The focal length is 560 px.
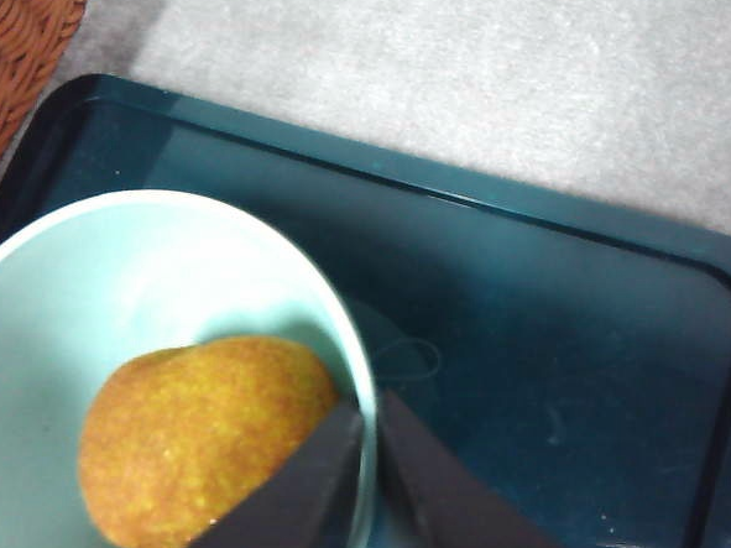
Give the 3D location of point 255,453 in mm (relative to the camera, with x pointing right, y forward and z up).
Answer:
(-24, 123, -40)

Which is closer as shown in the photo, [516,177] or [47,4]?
[516,177]

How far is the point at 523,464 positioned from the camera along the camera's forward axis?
15.6cm

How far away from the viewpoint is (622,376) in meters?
0.156

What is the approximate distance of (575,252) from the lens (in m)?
0.167

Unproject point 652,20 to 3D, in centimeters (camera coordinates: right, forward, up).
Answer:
(9.4, 18.3, 8.3)

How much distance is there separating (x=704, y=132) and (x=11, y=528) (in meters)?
0.226

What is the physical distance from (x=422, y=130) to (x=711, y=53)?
94mm

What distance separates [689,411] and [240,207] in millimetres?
151

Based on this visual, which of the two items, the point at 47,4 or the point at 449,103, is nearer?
the point at 449,103

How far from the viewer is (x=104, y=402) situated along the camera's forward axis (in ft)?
0.457

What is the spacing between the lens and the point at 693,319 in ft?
0.512

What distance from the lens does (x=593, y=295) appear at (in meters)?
0.163

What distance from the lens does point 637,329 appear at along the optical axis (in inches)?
6.24

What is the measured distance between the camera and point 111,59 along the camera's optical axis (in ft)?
0.745

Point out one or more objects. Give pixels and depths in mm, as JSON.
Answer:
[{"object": "yellow-brown fruit", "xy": [199, 440], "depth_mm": 124}]

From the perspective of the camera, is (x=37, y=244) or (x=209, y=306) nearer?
(x=37, y=244)

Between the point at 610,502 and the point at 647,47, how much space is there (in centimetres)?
14.1
